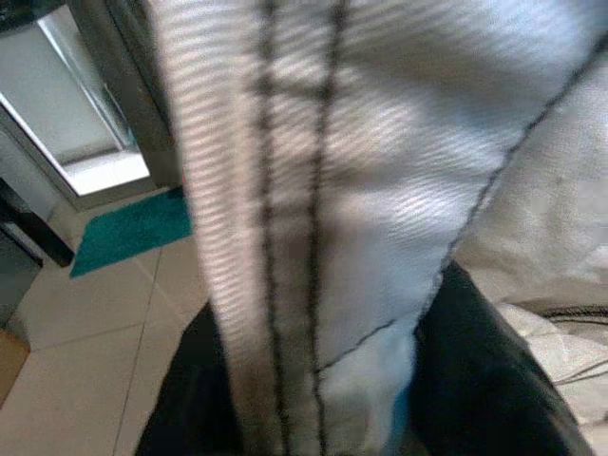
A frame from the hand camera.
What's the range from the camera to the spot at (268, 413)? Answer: 6.1 cm.
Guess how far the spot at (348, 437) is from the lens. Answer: 6.4 cm.
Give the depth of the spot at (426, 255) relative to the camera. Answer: 5.9 cm.
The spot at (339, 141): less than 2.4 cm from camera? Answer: No.
